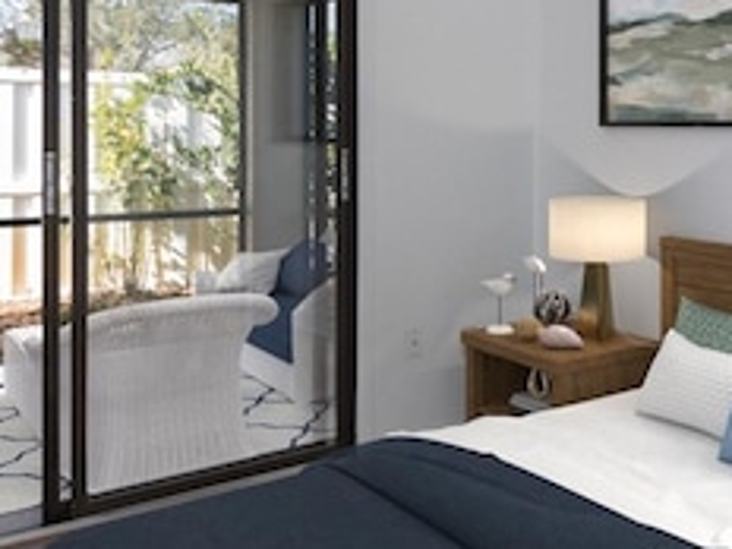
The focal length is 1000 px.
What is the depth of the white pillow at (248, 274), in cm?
384.4
